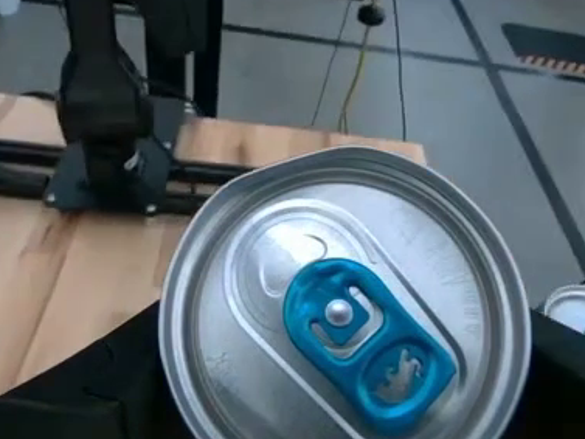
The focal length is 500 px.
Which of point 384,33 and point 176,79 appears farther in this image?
point 384,33

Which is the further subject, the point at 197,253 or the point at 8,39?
the point at 8,39

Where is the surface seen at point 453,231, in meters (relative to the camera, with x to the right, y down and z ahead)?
(0.028, 0.002, 0.088)

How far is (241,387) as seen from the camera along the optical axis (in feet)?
0.26

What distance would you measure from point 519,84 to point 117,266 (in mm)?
2524

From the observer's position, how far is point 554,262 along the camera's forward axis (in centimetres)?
176.0

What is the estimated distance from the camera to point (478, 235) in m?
0.09

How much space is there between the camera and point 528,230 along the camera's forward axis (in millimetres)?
1852

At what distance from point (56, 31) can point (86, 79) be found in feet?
7.25

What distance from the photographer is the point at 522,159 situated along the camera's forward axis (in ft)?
6.99

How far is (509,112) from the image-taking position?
236.4 centimetres

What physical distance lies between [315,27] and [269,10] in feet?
0.90

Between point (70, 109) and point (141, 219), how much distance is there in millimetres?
153

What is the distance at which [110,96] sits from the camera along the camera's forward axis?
1.511 ft

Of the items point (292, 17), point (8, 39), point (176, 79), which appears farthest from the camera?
point (292, 17)

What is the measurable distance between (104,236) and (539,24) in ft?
10.76

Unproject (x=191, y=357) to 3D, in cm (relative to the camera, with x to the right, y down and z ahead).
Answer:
(-1.6, 2.2, 8.0)

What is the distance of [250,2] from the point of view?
268.5cm

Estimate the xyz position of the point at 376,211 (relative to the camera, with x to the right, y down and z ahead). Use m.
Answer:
(0.015, -0.001, 0.089)

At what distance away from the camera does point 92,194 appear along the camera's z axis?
552 mm

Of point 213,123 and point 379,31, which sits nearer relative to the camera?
point 213,123

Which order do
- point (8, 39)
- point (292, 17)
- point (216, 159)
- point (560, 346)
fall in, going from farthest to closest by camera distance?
point (292, 17), point (8, 39), point (216, 159), point (560, 346)
